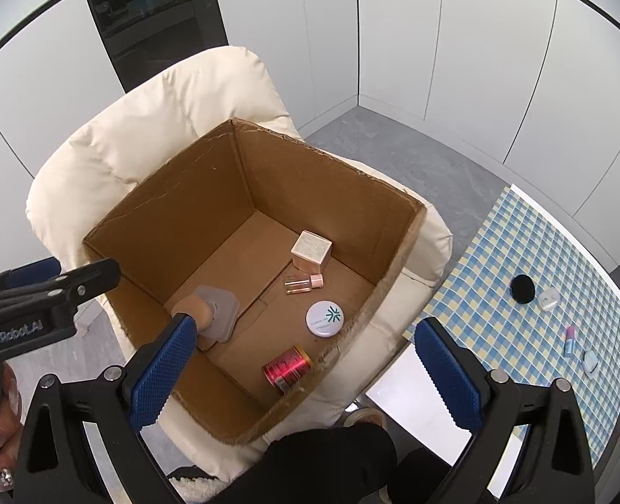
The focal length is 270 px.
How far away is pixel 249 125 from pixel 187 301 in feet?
0.90

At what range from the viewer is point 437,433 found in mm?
274

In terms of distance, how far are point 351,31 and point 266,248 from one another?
1223 millimetres

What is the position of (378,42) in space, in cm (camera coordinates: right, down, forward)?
(34.5, -102.4, 99.7)

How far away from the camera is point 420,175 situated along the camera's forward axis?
109.8 centimetres

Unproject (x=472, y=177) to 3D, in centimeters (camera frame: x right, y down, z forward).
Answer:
(77.0, -34.4, 107.4)

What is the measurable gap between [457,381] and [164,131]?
488 mm

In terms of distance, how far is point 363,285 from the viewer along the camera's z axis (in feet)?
1.42

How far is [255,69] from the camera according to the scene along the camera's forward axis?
1.301 ft

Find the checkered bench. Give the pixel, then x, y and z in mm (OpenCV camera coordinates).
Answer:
(520, 350), at (335, 159, 308)

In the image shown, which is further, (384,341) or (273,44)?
(273,44)

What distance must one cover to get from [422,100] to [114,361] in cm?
179.6

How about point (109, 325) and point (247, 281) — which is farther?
point (109, 325)

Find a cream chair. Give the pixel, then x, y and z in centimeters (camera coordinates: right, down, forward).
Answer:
(163, 110), at (-24.7, -23.7, 36.0)

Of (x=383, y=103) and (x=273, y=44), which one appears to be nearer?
(x=273, y=44)

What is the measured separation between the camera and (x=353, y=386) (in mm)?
370

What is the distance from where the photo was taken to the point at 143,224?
32.0cm

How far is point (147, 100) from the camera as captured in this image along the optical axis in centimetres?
33.7

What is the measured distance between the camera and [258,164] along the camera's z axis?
39.0 centimetres
